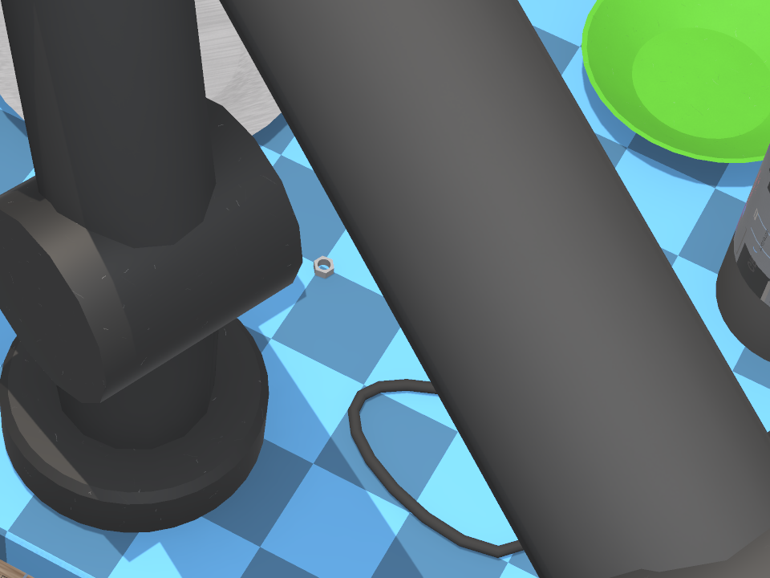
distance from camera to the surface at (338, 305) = 110 cm
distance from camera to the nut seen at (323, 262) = 111 cm
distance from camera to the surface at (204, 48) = 118 cm
